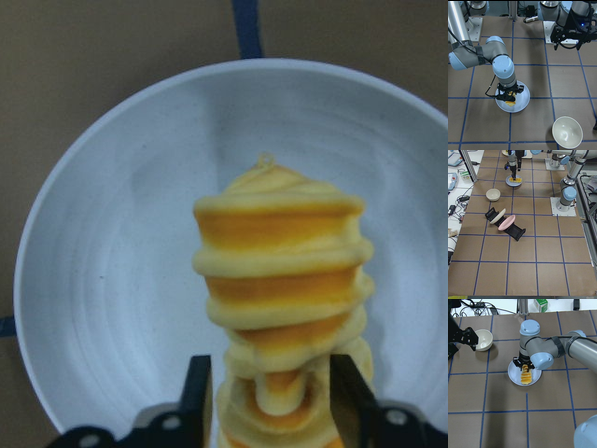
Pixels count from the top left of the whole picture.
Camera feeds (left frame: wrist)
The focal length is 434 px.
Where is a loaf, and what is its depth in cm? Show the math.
Position in the image: (278, 272)
Endpoints: (206, 303), (364, 303)
Size in pixels = 364 - 206 = 158 px
Actual size ≈ 5.4 cm
Depth = focal length × actual size / size in pixels = 434 × 5.4 / 158 = 14.8 cm
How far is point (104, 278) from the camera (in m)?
0.191
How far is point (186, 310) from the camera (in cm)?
19.4
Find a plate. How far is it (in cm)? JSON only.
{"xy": [124, 262], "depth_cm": 18.9}
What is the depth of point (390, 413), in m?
0.112
